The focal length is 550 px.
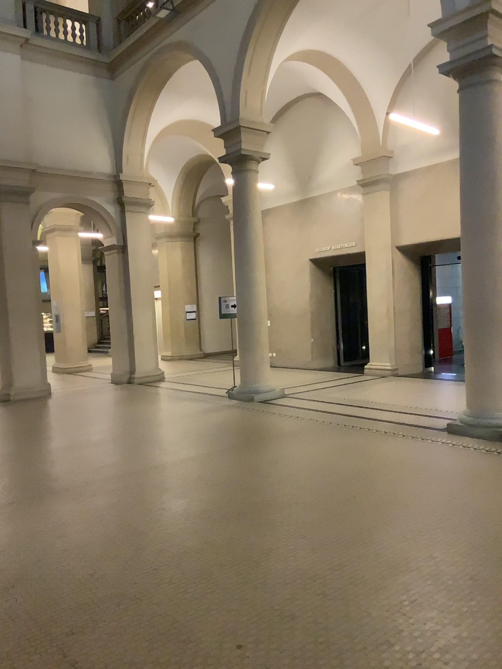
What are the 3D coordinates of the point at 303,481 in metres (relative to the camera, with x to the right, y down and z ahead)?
(0.46, 1.34, 4.83)

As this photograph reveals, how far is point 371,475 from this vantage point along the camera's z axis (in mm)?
4855

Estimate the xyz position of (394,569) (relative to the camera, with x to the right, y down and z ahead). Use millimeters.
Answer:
(839, 1405, 3211)

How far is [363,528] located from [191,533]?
119cm

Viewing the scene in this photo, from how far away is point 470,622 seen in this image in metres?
2.68

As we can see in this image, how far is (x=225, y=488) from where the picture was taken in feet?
15.6

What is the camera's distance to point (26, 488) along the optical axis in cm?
487

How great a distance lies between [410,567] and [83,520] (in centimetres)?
237

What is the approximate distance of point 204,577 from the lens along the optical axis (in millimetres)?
3225

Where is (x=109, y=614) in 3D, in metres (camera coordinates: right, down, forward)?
(-0.73, 1.50, 2.89)

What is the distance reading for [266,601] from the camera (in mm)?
2947

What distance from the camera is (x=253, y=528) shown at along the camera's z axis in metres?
3.90

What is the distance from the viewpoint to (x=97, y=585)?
319cm

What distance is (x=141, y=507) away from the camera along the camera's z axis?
439cm
